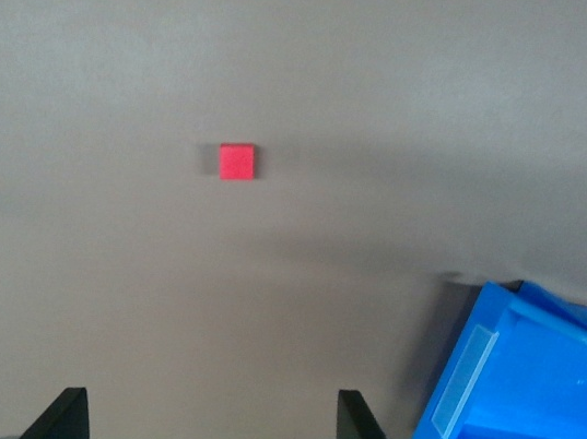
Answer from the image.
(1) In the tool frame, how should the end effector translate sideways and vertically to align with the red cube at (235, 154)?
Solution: right 0.2 inches, up 5.6 inches
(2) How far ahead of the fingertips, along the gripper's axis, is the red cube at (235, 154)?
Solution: about 11.3 inches
